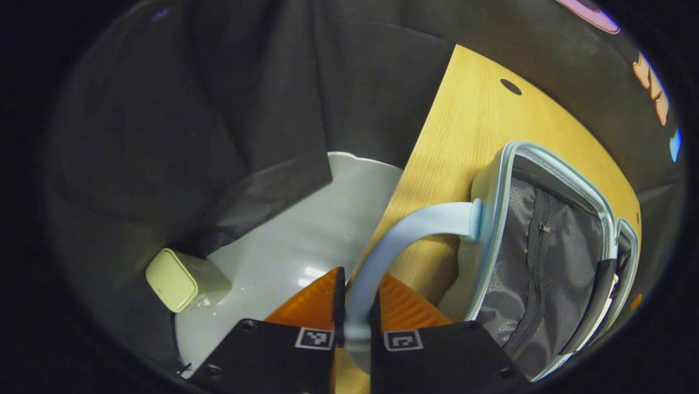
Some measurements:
the wooden table at (469, 113) camera distance: 0.232 m
the pale blue handle at (395, 234) depth (from camera): 0.123 m
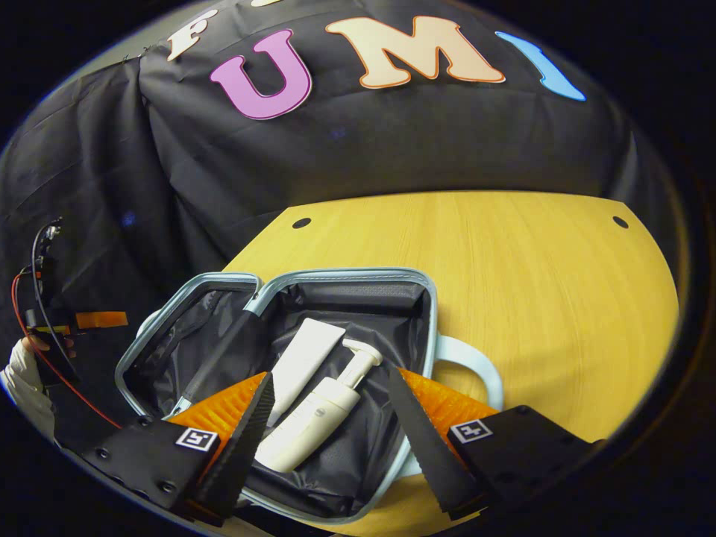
the white pump bottle at (321, 410) camera distance: 0.207 m
the pale-blue suitcase at (358, 272) depth (from camera): 0.321 m
